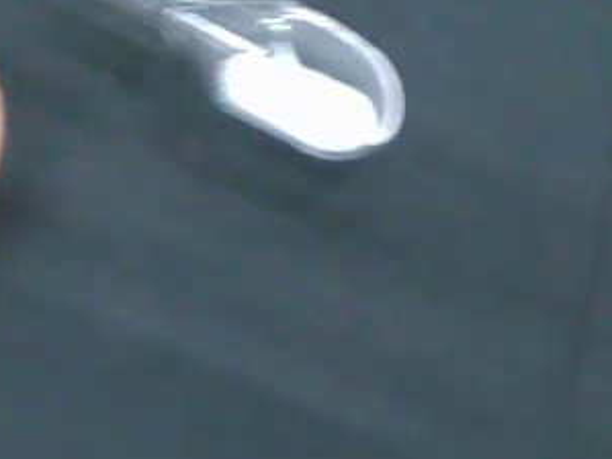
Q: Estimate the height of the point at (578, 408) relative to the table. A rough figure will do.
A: It's 0 millimetres up.
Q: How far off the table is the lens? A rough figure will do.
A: It's 302 millimetres up.
